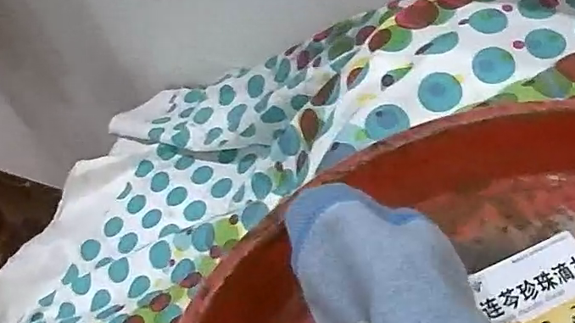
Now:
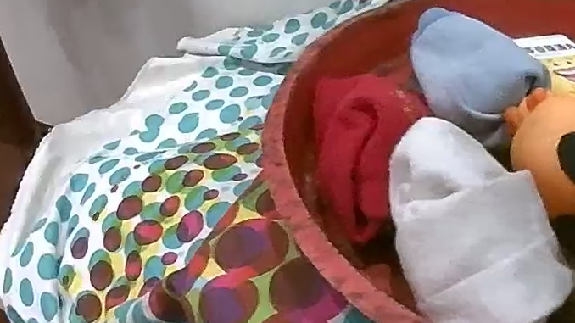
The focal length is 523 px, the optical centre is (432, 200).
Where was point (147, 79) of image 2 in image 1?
[76, 188]
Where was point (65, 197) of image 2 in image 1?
out of view
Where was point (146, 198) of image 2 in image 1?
out of view
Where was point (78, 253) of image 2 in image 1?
out of view
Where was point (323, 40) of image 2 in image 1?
out of view
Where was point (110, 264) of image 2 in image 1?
out of view
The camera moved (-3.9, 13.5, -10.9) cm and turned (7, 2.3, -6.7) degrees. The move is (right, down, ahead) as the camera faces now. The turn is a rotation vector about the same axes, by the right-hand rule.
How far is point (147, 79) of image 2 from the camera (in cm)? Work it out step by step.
In image 1: (76, 188)
Lens distortion: too large to triangulate
Depth by eye ~ 51.5 cm
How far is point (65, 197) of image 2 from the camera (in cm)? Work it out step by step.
In image 1: out of view, so can't triangulate
Depth by eye ~ 36.3 cm
